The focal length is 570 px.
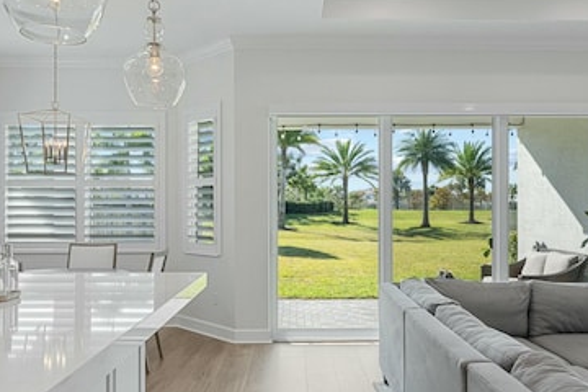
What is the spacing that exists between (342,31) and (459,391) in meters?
3.79

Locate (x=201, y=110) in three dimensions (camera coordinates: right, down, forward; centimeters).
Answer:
(-93, -86, 575)

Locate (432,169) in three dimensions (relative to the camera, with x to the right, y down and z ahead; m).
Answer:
(1.34, -0.26, 5.55)

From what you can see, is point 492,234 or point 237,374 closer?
point 237,374

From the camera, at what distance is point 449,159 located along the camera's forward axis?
5547 mm

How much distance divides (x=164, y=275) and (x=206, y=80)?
11.2 ft

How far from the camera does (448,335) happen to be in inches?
99.9

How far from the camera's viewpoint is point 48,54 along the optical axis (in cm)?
601

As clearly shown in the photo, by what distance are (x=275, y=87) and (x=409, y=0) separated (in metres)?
1.43

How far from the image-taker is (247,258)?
542cm

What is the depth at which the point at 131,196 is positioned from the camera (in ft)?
20.2

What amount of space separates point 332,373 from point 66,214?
3.49 meters

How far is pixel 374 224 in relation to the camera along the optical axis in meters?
5.56

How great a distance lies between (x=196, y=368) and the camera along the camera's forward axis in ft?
15.0

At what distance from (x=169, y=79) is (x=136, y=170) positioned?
3152mm

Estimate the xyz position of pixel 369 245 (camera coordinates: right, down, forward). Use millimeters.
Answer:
(741, 486, 5575)

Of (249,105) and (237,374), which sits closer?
(237,374)

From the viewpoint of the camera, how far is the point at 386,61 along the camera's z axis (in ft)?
17.9

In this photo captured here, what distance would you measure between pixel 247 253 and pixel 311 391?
1.74m

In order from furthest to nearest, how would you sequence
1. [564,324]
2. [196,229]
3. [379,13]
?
[196,229] > [379,13] > [564,324]

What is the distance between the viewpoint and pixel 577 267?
18.4 ft

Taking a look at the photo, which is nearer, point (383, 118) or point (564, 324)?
point (564, 324)

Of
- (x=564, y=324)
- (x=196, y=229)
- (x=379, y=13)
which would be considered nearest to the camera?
(x=564, y=324)
